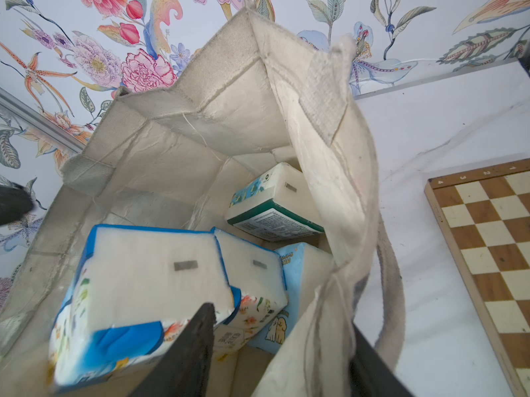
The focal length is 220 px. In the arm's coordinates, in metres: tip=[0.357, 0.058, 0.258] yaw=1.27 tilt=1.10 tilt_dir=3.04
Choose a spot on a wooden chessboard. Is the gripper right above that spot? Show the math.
Wooden chessboard: pixel (515, 258)
Going straight down, the gripper lands at: (340, 341)
Offset right in the picture ≈ 0.199 m
Offset up in the picture ≈ 0.068 m
Picture right, in the arm's axes = (cos(yaw), sin(yaw)) = (cos(1.27), sin(1.27)) = (0.296, 0.955)
Picture up, in the arm's axes = (-sin(yaw), cos(yaw)) = (-0.955, 0.296)
Move = offset right × picture right + offset up × picture up = 0.199 × (0.296, 0.955) + 0.068 × (-0.955, 0.296) = (-0.006, 0.210) m
Target = tip + move = (0.357, 0.058) + (-0.006, 0.210) = (0.351, 0.268) m
Distance to move = √((-0.006)² + 0.210²) = 0.210 m
Lined up (within 0.02 m)? 0.210 ≥ 0.02, so no
